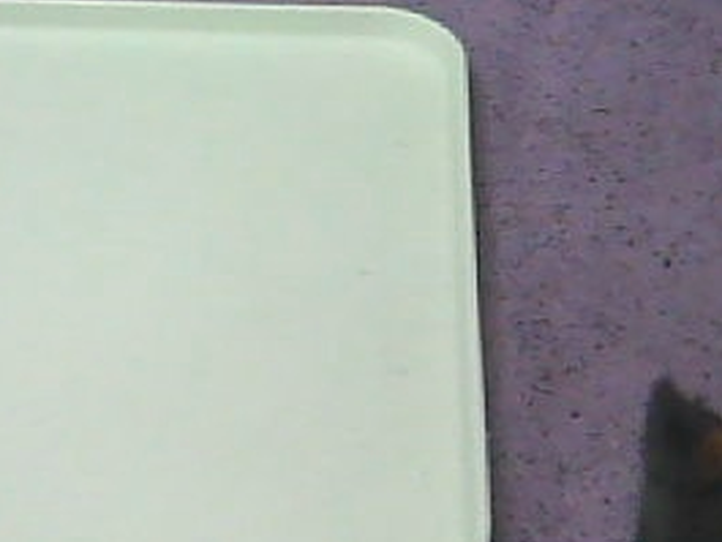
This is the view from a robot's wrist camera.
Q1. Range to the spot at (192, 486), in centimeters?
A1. Roughly 34.2 cm from the viewpoint.

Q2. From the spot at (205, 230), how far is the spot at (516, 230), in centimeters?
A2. Estimated: 9.6 cm.

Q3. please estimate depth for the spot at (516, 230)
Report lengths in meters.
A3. Roughly 0.421 m.

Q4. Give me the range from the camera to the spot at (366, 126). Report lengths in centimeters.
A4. Looks like 45.4 cm.

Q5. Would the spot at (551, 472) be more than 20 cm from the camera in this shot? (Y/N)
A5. Y

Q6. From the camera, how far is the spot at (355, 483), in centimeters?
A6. The spot at (355, 483) sits about 34.4 cm away.

